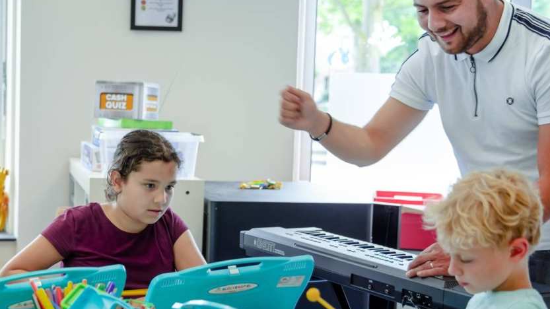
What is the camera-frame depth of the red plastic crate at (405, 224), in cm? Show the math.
Opposite edges: (373, 197), (441, 197)
Actual size across the view ≈ 25.2 cm
Size in pixels = 441 − 373 = 68 px
Focal length ≈ 960 px
Depth = focal length × actual size ÷ size in pixels = 960 × 25.2 ÷ 68 = 355.8 cm
